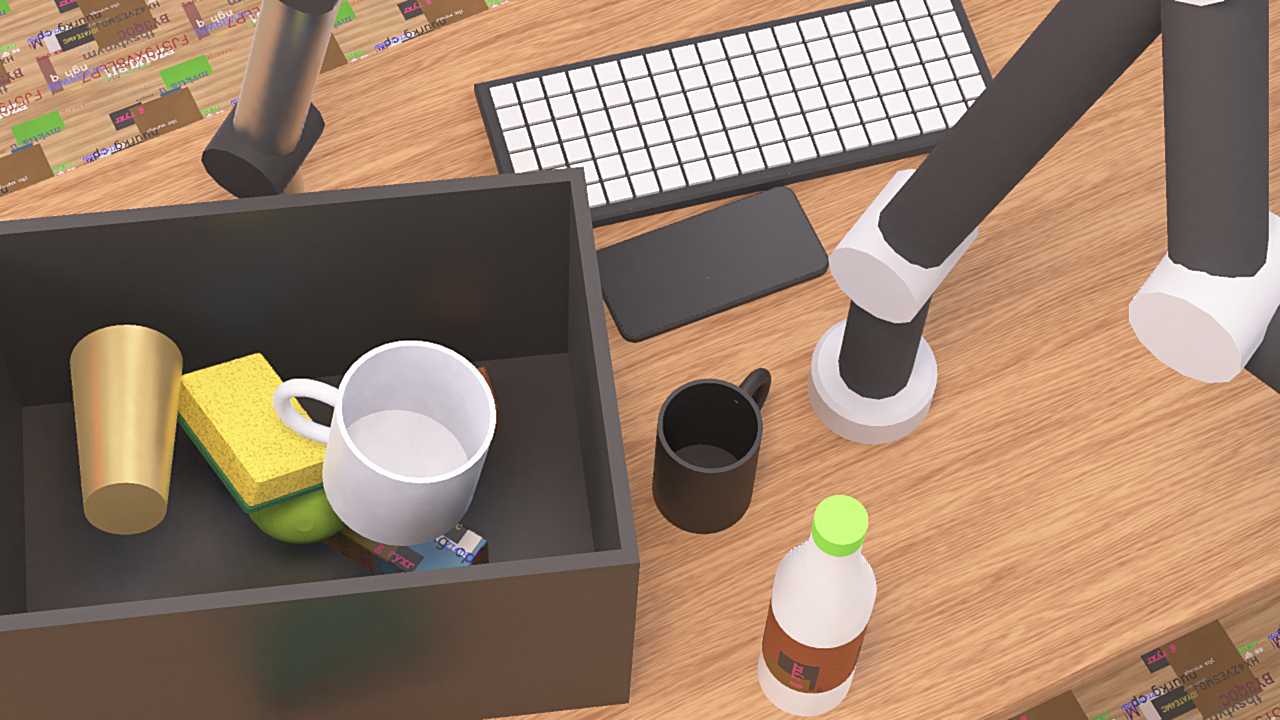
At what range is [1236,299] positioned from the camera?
126.0 cm

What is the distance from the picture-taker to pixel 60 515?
5.491 feet

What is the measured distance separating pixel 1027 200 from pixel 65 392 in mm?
670

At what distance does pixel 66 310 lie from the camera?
1.607 metres

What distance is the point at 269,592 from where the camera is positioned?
4.657ft

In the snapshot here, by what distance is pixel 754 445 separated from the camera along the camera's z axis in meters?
1.614

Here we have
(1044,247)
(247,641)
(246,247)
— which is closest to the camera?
(247,641)

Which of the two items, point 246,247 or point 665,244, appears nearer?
point 246,247

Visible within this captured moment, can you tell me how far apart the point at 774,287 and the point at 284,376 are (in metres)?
0.336

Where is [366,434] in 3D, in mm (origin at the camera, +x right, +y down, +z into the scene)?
(-163, 44, 1549)

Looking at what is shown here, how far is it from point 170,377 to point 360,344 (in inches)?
8.01

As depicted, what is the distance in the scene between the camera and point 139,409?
1481 millimetres

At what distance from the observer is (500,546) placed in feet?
5.490

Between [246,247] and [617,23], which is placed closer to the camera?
[246,247]

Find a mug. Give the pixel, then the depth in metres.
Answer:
(711, 441), 1.706 metres

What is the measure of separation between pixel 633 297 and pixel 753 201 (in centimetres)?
11.4

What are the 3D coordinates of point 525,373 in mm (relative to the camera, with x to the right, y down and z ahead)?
(-76, 9, 1733)

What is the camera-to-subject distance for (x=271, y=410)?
155.2 centimetres
